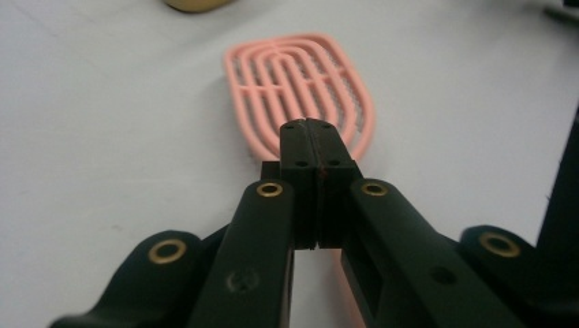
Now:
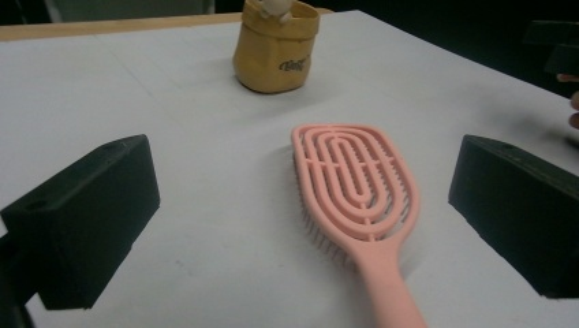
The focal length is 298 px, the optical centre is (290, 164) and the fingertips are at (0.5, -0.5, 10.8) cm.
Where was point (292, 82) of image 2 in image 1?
out of view
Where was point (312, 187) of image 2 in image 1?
[248, 118]
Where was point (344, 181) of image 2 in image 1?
[287, 104]
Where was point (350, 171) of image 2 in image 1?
[294, 91]
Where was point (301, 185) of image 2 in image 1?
[236, 117]
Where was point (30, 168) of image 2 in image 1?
out of view
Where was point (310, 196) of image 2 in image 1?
[247, 128]
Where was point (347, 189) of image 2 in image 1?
[291, 112]
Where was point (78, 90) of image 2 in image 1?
out of view
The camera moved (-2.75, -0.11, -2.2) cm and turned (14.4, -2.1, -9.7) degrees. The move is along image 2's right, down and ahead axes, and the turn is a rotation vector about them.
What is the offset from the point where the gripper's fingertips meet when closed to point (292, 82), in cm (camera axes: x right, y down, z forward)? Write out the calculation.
Same point in image 1: out of view, so can't triangulate
Depth by eye: about 31.7 cm
Right of the camera = (x - centre x) * depth / focal length = (292 - 290) * 31.7 / 298 = 0.2 cm
Down from the camera = (y - centre y) * depth / focal length = (82 - 164) * 31.7 / 298 = -8.7 cm
From the fingertips = (right, down, depth) - fingertips = (0.2, -8.7, 31.7) - (0.5, -0.5, 10.8) = (-0.3, -8.2, 20.9) cm
Would closing now pinch that exact spot? no
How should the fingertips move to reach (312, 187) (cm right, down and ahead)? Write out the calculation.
Same point in image 1: (248, 118)
Lens distortion: small
Without the rotation = (248, 118) rotated by (-14.4, 2.1, 9.7) degrees = (261, 188)
Disparity in x = 261 - 312 = -51 px
Pixels from centre = 261 - 290 = -29 px
Depth = (focal length * move right - pixels from centre * move ahead) / disparity = (298 * (-2.75) - (-29) * (-2.2)) / (-51) = (-819.5 - 63.8) / (-51) = -883.3 / (-51) = 17.3 cm
Right of the camera = (x - centre x) * depth / focal length = (312 - 290) * 17.3 / 298 = 1.3 cm
Down from the camera = (y - centre y) * depth / focal length = (187 - 164) * 17.3 / 298 = 1.3 cm
From the fingertips = (right, down, depth) - fingertips = (1.3, 1.3, 17.3) - (0.5, -0.5, 10.8) = (0.8, 1.8, 6.5) cm
Would closing now pinch that exact spot? no
